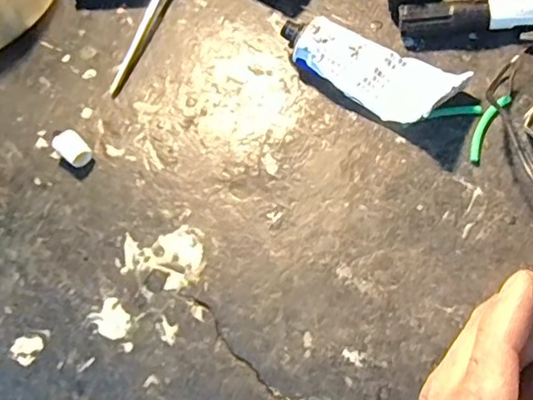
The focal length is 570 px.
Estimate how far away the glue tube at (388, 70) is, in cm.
27.5
